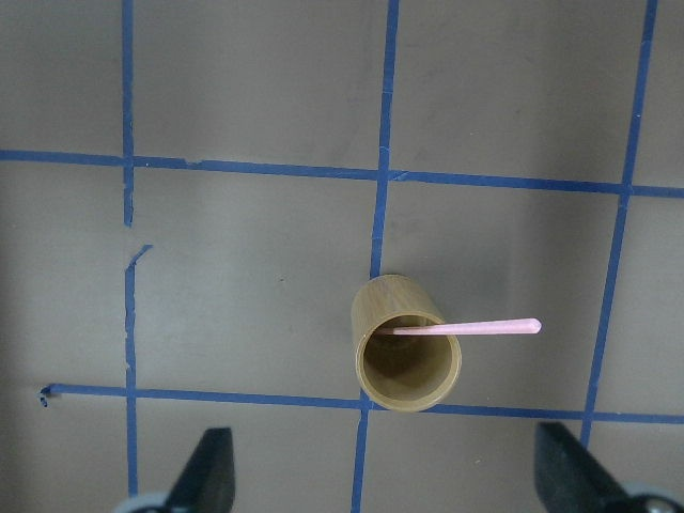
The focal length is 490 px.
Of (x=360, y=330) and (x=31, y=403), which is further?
(x=31, y=403)

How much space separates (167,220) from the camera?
487 mm

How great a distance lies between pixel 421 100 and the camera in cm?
46.7

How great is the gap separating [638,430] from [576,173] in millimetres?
286

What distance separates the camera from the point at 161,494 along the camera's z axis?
54.0 centimetres

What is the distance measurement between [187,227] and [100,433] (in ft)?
0.808

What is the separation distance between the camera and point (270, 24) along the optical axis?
45.5cm

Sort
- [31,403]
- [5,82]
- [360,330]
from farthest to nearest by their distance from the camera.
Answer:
[31,403], [5,82], [360,330]

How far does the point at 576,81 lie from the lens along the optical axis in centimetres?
46.4

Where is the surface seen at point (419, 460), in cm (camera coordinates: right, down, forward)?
(7.7, 22.3, 53.3)

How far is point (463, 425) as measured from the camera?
52.6cm

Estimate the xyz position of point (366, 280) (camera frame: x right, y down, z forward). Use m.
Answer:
(0.018, 0.028, 0.498)

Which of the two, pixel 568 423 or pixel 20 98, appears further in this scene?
pixel 568 423

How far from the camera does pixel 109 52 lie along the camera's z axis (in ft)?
1.505

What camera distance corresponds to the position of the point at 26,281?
19.59 inches

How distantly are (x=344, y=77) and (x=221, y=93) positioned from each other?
117 millimetres

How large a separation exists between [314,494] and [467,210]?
1.139ft

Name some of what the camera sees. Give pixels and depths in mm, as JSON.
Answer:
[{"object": "chopstick", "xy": [470, 328], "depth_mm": 338}, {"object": "holder", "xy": [406, 358], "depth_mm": 467}]
